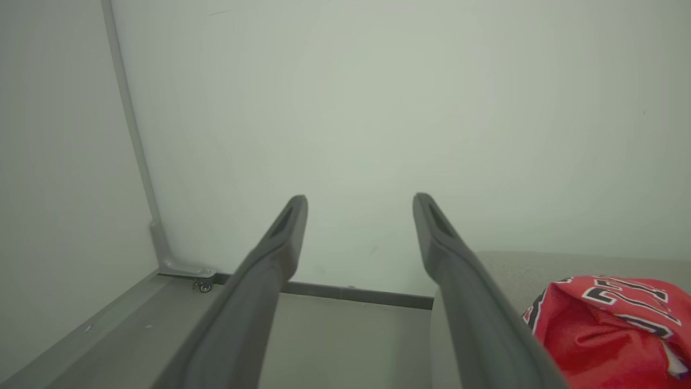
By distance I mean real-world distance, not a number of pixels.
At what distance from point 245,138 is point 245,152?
4.0cm

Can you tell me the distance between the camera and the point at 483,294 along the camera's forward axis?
7.0 cm

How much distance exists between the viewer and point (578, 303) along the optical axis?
0.24 meters

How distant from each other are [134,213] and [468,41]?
1.09 metres

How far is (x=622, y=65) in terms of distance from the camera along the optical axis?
0.52m

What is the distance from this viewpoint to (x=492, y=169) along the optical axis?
0.67m

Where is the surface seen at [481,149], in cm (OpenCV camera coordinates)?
(33.5, -16.1, 65.7)

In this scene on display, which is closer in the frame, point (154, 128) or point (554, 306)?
point (554, 306)

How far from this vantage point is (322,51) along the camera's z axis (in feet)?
2.13

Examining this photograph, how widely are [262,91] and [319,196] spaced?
1.079ft

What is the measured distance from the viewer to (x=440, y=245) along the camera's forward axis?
8.6 cm

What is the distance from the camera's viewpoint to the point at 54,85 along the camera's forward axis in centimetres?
63.6

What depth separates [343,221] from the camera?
0.82 m

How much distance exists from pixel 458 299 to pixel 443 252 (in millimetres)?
16

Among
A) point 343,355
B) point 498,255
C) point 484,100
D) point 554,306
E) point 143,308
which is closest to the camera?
point 554,306

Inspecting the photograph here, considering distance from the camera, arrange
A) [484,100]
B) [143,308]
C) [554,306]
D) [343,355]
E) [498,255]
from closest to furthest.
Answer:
[554,306] < [498,255] < [484,100] < [343,355] < [143,308]

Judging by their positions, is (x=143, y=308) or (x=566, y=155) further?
(x=143, y=308)

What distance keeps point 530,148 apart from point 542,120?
65mm

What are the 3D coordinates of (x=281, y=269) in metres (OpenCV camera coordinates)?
(-0.022, 0.018, 0.089)

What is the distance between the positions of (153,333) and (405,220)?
0.86 m

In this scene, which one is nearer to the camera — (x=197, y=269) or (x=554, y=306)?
(x=554, y=306)

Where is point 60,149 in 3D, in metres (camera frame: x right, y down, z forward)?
(-0.743, -0.171, 0.660)

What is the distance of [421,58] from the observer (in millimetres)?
607
